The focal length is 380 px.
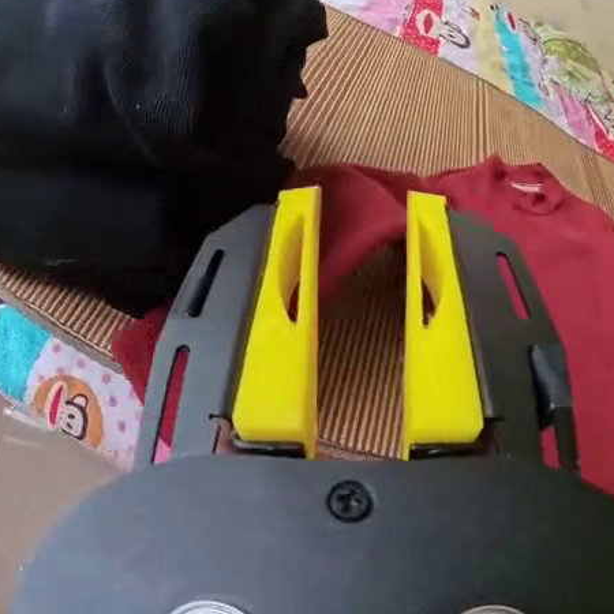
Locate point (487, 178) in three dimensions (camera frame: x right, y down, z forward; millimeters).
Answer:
(327, -223, 614)

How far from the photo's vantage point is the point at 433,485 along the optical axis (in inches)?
2.19

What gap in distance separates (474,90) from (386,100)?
31.5 cm

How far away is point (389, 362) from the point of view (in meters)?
0.459

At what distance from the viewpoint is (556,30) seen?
114.1 cm

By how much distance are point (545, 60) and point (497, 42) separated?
0.918 feet

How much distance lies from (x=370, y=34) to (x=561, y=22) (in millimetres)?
1239

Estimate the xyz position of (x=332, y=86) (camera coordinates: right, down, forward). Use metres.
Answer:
(0.039, -0.409, 0.639)

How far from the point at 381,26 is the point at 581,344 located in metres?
0.898

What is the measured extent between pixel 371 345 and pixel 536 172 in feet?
1.772

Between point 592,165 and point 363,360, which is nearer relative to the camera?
point 363,360

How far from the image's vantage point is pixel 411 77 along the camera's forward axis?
736 mm

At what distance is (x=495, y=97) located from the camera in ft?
2.651

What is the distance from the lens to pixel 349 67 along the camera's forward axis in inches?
26.93

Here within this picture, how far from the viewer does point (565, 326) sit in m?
0.536

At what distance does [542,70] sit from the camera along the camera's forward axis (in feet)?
3.412

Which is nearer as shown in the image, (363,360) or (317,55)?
(363,360)

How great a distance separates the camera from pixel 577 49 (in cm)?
108.6

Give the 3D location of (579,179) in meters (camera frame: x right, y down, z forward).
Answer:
(0.679, -0.286, 0.764)

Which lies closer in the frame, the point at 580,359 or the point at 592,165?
the point at 580,359

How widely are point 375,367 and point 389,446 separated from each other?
9.2 cm
